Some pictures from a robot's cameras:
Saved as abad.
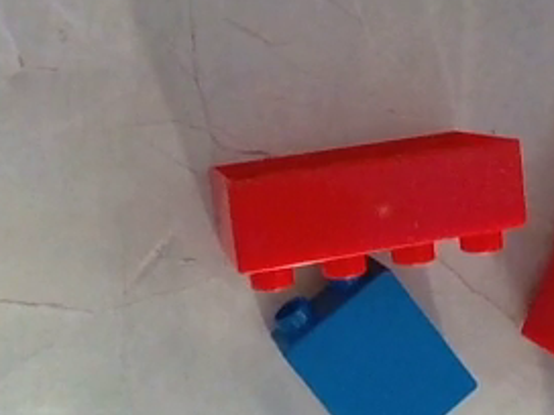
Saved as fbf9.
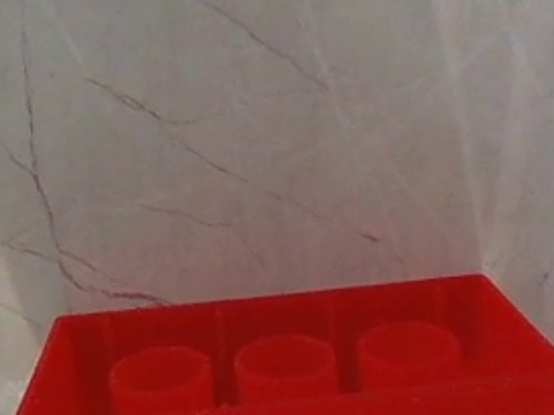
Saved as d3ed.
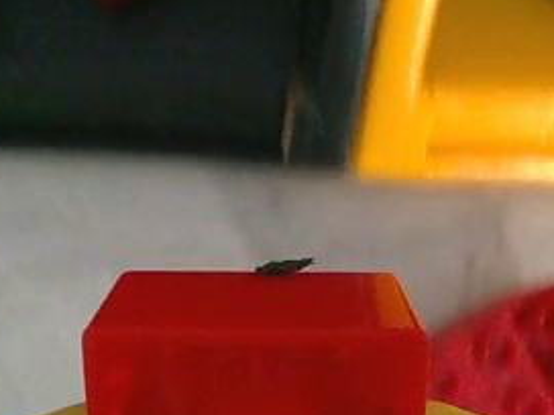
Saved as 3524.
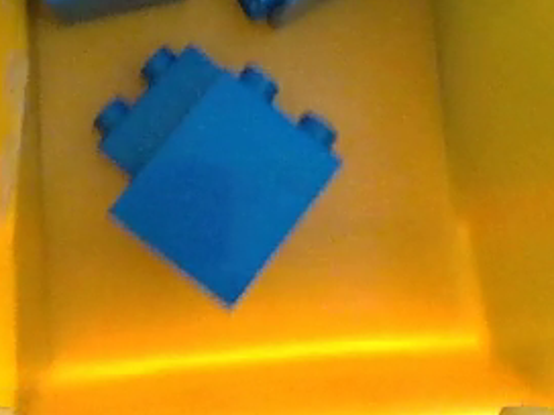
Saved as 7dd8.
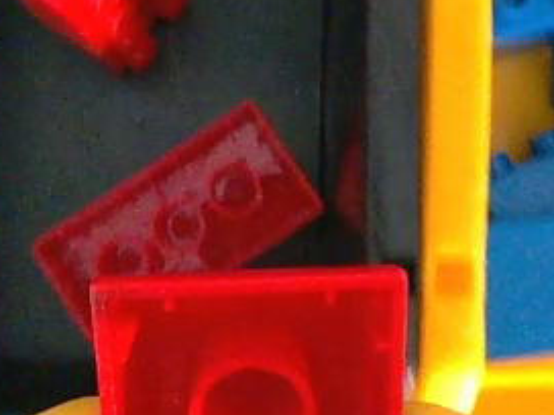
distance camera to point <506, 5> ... 0.178 meters
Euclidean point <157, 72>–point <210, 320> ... 0.145 meters
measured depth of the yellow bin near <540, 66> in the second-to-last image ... 0.149 meters
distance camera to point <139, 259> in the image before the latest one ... 0.189 meters
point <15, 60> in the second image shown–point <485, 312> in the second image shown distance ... 0.073 meters
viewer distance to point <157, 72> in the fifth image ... 0.215 meters
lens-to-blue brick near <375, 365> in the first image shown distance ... 0.189 meters
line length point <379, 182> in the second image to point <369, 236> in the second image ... 0.008 meters
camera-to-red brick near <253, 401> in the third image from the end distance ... 0.071 meters
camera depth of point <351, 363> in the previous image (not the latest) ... 0.182 meters
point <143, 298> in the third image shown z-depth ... 0.079 meters
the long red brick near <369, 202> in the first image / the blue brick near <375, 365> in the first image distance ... 0.044 meters
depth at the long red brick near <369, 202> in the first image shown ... 0.166 meters
